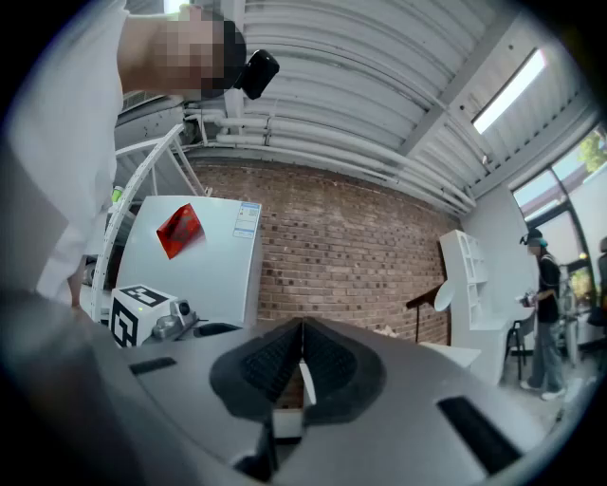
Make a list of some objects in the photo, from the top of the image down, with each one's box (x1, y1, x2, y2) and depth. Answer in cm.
white table: [117, 196, 262, 327], 37.7 cm
red package: [156, 203, 204, 259], 38.2 cm

